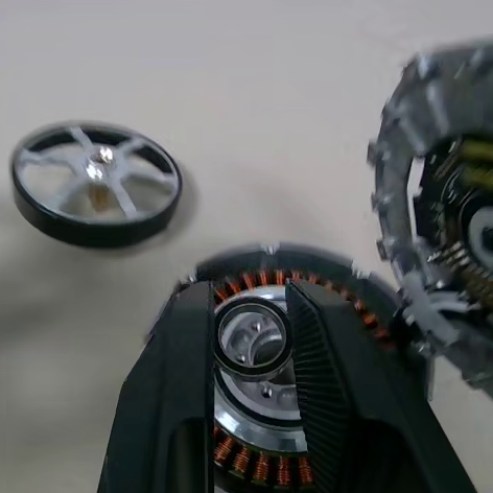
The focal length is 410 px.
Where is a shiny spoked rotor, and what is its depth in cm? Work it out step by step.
Pixel: (96, 185)
Edge pixels: (12, 179), (181, 190)
Size in pixels = √((181 − 12)² + (190 − 179)²) = 169 px
Physical size ≈ 8.0 cm
Depth = focal length × physical size / size in pixels = 410 × 8.0 / 169 = 19.4 cm
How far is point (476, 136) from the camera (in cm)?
9.0
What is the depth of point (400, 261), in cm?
13.5
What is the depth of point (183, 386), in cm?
6.2
